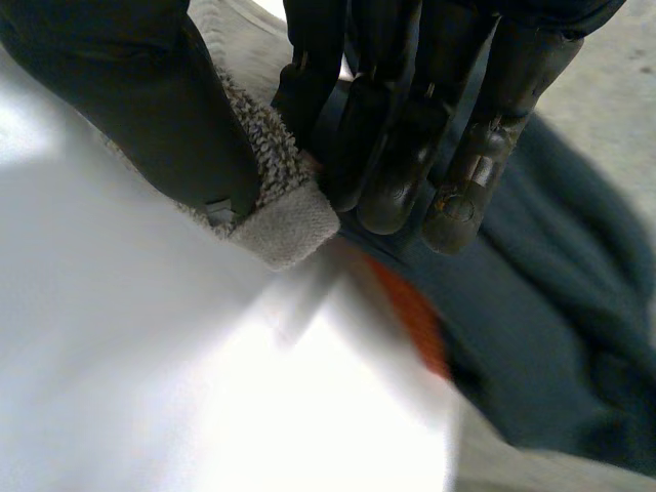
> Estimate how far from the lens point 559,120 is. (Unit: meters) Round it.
It's roughly 0.57 m from the lens.
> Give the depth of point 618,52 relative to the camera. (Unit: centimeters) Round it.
I'd estimate 50 cm.
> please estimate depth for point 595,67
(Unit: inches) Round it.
20 in.
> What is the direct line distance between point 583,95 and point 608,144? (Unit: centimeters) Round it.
They're about 8 cm apart.
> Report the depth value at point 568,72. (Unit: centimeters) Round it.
Approximately 53 cm.
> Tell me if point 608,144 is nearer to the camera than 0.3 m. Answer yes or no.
No.
